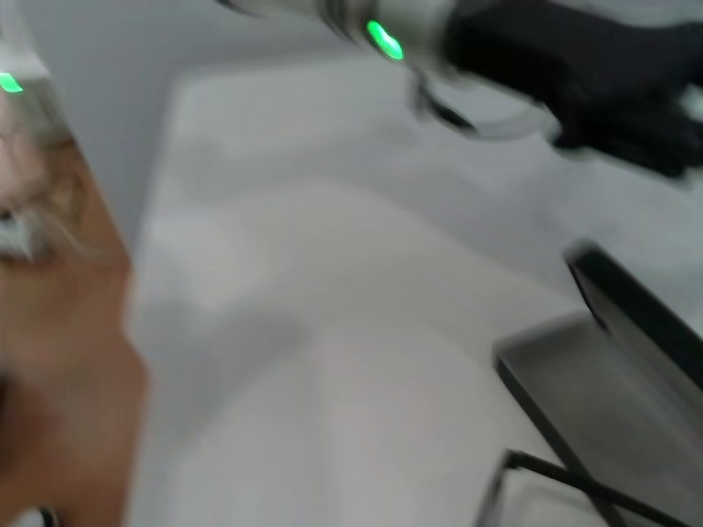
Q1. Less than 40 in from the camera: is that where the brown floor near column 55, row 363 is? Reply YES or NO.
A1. NO

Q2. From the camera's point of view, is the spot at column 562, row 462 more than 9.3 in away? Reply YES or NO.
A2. YES

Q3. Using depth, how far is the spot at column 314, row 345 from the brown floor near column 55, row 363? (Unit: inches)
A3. 43.7 in

